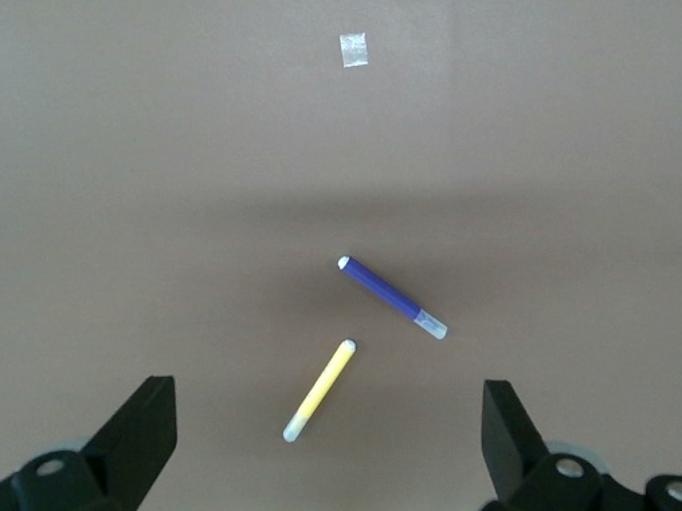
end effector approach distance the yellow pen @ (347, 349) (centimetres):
36.8
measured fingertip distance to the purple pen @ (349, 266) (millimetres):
364
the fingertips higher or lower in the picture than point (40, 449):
higher
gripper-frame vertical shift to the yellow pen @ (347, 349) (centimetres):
13.2 down
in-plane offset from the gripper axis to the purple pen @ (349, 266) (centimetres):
0.5 to the left, 4.2 down
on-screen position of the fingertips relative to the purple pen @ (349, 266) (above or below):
below
